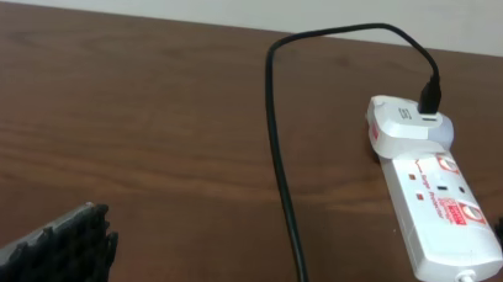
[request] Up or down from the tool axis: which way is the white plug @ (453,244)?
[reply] Down.
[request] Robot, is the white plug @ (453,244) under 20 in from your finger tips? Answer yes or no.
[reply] Yes.
